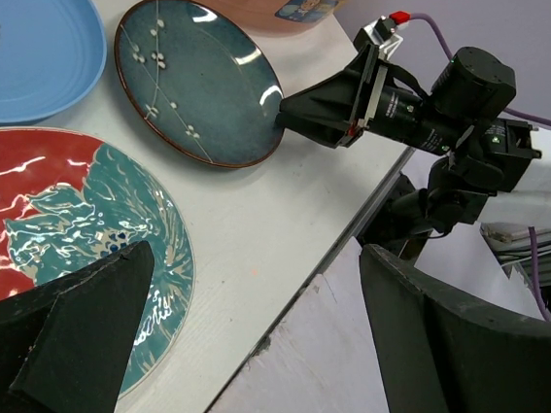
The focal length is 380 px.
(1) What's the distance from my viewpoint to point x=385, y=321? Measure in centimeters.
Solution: 11.8
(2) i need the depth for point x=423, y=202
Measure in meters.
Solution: 0.536
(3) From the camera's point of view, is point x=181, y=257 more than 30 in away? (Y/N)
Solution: N
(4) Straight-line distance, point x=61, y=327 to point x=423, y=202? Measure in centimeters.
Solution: 51.9
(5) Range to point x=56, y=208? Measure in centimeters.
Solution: 29.4
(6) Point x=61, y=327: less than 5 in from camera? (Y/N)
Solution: Y
